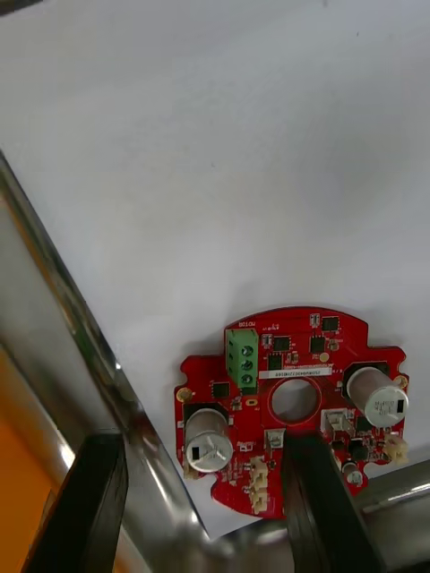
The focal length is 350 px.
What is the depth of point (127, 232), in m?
0.11
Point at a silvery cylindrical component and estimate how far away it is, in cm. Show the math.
Pixel: (381, 400)
Edge pixels: (361, 410), (394, 382)
Size in the image = √((394 - 361)² + (410 - 382)²) = 43 px
Real size ≈ 1.5 cm
Distance from the camera = focal length · real size / size in the image = 350 · 1.5 / 43 = 12.2 cm
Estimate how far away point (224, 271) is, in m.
0.12
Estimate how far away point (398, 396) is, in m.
0.12
